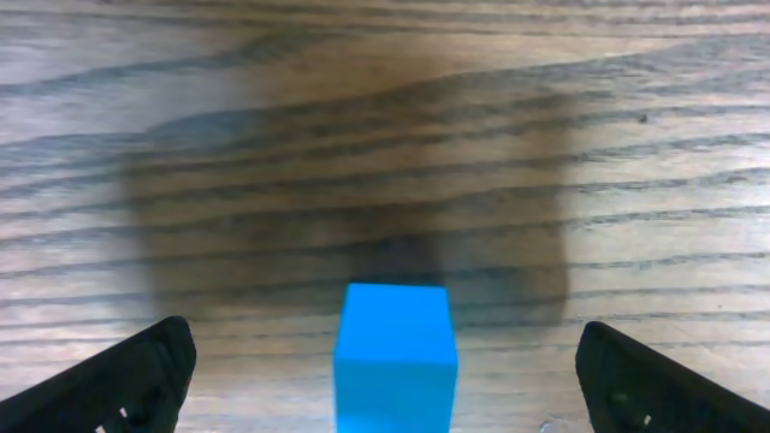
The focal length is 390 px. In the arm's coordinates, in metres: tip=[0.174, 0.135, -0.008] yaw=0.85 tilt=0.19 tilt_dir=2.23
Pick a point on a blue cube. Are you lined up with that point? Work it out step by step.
Blue cube: at (395, 349)
Going straight down, the gripper lands at: (387, 337)
Gap right in the image ≈ 0.003 m
Gap up in the image ≈ 0.008 m (measured parallel to the ground, though from here the point appears below the landing spot)
Image right, in the arm's axes = (cos(yaw), sin(yaw)) = (cos(0.85), sin(0.85)) = (0.660, 0.751)
Image up, in the arm's axes = (-sin(yaw), cos(yaw)) = (-0.751, 0.660)
Move = gap right · image right + gap up · image up = 0.003 · (0.660, 0.751) + 0.008 · (-0.751, 0.660) = (-0.004, 0.008) m
New position = tip + move = (0.174, 0.135) + (-0.004, 0.008) = (0.170, 0.143) m
Length of the move = √((-0.004)² + 0.008²) = 0.009 m
Lined up (within 0.02 m)? 0.009 < 0.02, so yes
